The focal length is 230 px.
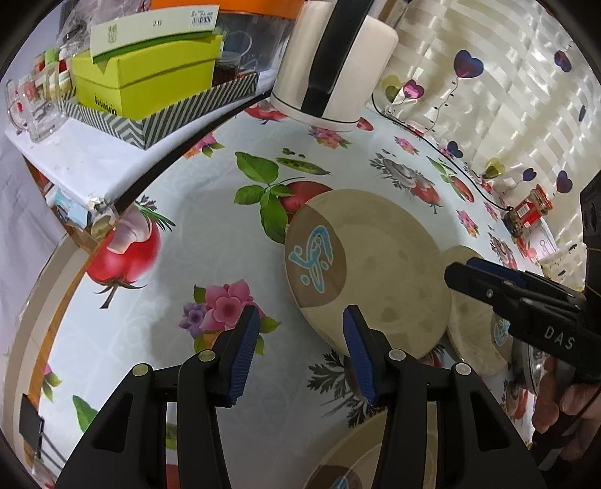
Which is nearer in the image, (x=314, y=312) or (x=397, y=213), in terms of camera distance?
(x=314, y=312)

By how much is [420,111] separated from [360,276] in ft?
1.47

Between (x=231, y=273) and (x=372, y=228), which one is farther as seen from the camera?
(x=372, y=228)

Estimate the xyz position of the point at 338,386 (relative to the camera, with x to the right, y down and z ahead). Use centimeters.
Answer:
(2.5, 8.6, 12.9)

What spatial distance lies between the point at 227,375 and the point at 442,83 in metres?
0.54

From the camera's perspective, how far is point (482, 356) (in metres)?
0.16

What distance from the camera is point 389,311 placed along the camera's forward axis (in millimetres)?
159

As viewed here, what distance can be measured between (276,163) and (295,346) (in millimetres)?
168

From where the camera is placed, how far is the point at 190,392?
5.6cm

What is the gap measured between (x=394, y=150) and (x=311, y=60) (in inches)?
7.53

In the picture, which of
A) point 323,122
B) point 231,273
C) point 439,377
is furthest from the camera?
point 323,122

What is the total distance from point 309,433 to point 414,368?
8.8 cm

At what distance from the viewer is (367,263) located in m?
0.17

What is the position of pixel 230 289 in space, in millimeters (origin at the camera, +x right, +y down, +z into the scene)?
(-44, 24, 143)

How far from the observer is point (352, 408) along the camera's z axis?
12.3 centimetres

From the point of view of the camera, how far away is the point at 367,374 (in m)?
0.07

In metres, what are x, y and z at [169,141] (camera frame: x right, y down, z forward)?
(-0.142, -0.121, 0.204)

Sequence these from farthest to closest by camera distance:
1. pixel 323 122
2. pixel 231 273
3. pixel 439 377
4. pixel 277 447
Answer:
pixel 323 122
pixel 231 273
pixel 277 447
pixel 439 377

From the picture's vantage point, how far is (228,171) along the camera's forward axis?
193mm

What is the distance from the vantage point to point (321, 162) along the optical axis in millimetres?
237

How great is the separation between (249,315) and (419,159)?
1.256 feet

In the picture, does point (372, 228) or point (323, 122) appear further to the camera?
point (323, 122)

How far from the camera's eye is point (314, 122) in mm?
275
